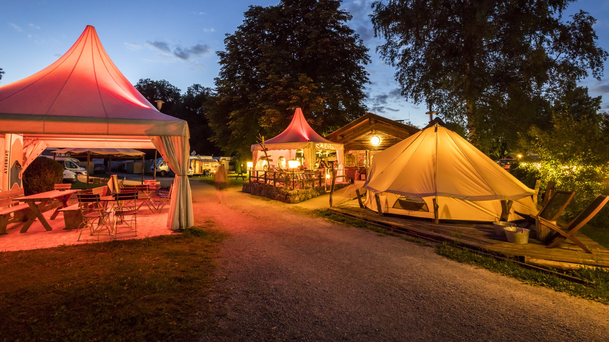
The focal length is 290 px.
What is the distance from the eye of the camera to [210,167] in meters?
30.0

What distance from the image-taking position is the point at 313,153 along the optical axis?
50.4ft

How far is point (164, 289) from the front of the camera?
3744mm

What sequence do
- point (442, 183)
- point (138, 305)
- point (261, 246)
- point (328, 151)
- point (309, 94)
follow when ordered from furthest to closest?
point (309, 94) > point (328, 151) > point (442, 183) > point (261, 246) > point (138, 305)

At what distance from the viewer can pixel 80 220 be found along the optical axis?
704cm

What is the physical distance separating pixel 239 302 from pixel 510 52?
56.5ft

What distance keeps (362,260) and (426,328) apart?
7.05 ft

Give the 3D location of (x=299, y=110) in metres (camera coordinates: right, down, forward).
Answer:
(-0.32, -3.67, 17.70)

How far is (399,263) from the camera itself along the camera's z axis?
4953 mm

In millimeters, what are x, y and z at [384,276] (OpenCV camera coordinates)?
(1210, 1594, 4406)

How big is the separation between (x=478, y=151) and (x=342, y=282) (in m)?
6.05

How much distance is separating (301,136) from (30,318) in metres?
13.2

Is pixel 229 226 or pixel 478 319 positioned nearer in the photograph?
pixel 478 319

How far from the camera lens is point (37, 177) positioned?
11406mm

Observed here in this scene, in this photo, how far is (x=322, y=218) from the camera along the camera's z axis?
886cm

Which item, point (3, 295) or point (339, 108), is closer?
point (3, 295)

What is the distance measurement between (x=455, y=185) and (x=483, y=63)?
36.3ft

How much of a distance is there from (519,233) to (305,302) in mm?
4495

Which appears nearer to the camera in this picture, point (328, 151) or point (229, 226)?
point (229, 226)

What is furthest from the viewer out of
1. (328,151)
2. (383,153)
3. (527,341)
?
(328,151)

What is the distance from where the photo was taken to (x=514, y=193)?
264 inches

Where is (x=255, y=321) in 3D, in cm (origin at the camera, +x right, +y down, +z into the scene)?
(-53, 161, 311)

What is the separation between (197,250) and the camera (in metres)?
5.53
